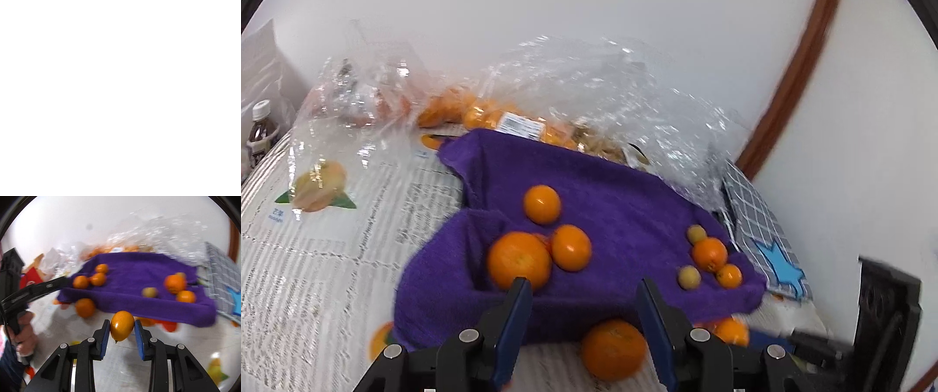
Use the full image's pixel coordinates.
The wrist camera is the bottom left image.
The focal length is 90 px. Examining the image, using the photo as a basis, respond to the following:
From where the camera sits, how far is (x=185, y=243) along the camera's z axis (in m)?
0.22

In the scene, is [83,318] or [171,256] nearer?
[83,318]

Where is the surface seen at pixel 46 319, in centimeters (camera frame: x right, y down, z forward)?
(-20.9, 5.8, 18.7)

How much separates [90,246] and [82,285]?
0.29 m

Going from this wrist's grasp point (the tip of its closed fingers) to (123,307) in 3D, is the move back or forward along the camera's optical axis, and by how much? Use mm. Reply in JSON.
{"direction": "forward", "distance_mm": 34}

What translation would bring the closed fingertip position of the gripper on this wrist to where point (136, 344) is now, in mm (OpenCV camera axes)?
(20, 34, 2)

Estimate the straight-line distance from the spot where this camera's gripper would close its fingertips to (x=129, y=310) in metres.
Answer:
0.04

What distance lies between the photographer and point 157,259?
26.5 cm

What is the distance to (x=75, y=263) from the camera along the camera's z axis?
34.6cm

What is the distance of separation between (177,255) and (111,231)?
320mm

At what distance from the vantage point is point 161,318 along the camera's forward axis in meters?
0.15

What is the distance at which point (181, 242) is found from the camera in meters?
0.23

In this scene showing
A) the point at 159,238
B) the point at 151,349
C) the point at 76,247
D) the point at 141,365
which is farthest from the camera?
the point at 76,247

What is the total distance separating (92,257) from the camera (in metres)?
0.40

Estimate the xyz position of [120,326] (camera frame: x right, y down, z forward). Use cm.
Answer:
(-0.2, 3.2, 10.6)

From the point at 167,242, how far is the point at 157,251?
5.4 cm

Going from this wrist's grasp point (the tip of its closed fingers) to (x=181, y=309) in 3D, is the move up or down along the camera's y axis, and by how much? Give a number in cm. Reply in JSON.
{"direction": "up", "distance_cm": 1.9}

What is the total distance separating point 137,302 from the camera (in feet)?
0.48

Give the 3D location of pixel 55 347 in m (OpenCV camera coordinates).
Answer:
(-0.135, 0.098, 0.133)

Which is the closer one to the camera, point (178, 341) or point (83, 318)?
point (178, 341)

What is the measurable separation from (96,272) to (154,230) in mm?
288

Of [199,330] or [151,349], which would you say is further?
[199,330]

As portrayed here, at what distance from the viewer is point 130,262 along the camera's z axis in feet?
0.98

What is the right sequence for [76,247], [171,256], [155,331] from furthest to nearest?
[76,247] > [171,256] > [155,331]

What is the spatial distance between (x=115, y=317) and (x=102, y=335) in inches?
1.33

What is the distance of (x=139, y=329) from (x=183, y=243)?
0.32 metres

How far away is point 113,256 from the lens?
0.31 meters
